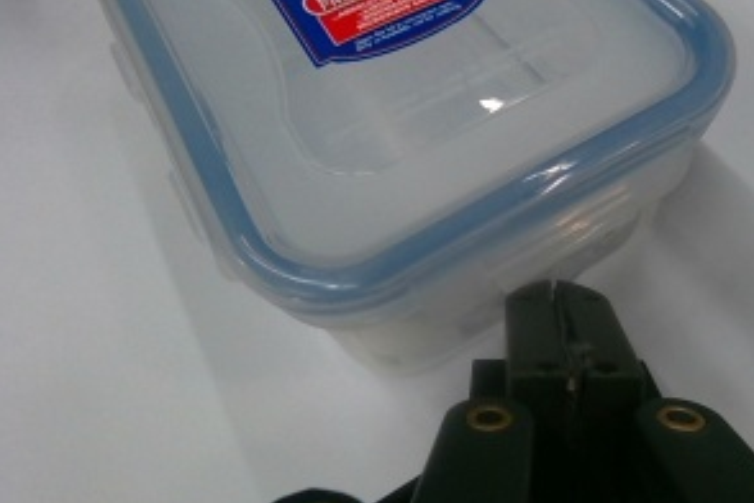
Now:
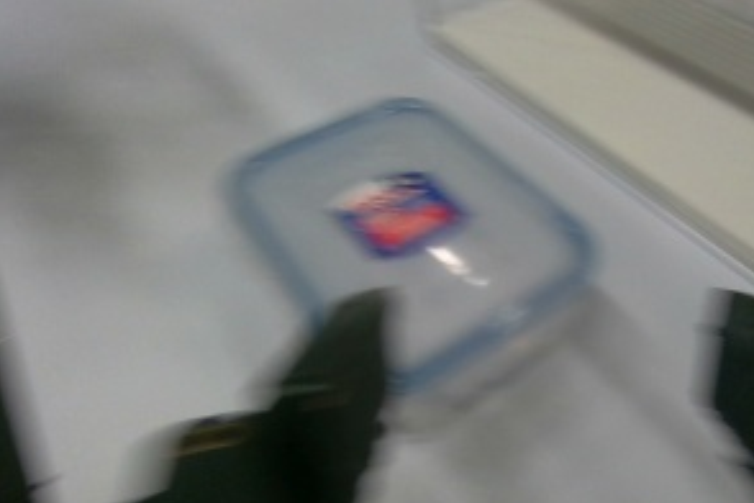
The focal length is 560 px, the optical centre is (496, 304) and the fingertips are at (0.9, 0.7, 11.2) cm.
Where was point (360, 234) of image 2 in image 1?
[297, 14]
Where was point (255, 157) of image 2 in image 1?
out of view
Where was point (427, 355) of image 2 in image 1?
[398, 238]
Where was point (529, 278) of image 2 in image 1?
[602, 101]
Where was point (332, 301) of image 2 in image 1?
[236, 136]
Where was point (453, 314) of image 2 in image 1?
[458, 164]
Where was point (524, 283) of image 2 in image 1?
[591, 110]
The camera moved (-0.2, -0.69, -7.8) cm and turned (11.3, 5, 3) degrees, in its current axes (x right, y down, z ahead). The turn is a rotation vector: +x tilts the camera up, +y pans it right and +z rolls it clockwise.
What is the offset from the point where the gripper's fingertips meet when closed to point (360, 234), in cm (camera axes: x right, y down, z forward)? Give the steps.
Same point in image 1: (297, 14)
Lens distortion: small
Corrected for the turn = (297, 14) rotated by (-11.3, -5, -3) degrees = (246, 146)
Parallax in x = 246 - 360 = -114 px
Pixels from centre = 246 - 496 = -250 px
Depth = (focal length · move right - pixels from centre · move ahead) / parallax = (560 · (-0.2) - (-250) · (-7.8)) / (-114) = (-112 - 1950) / (-114) = -2062 / (-114) = 18.1 cm
Right of the camera = (x - centre x) · depth / focal length = (360 - 496) · 18.1 / 560 = -4.4 cm
Down from the camera = (y - centre y) · depth / focal length = (234 - 304) · 18.1 / 560 = -2.3 cm
From the fingertips = (right, down, depth) - fingertips = (-4.4, -2.3, 18.1) - (0.9, 0.7, 11.2) = (-5.3, -3.0, 6.9) cm
Between the fingers? no
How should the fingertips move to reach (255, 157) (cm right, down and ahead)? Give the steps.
Same point in image 1: out of view, so can't triangulate
Depth by eye ≈ 21.1 cm
Right of the camera = (x - centre x) · depth / focal length = (255 - 496) · 21.1 / 560 = -9.1 cm
Down from the camera = (y - centre y) · depth / focal length = (157 - 304) · 21.1 / 560 = -5.5 cm
From the fingertips = (right, down, depth) - fingertips = (-9.1, -5.5, 21.1) - (0.9, 0.7, 11.2) = (-10.0, -6.2, 9.9) cm
Between the fingers? no
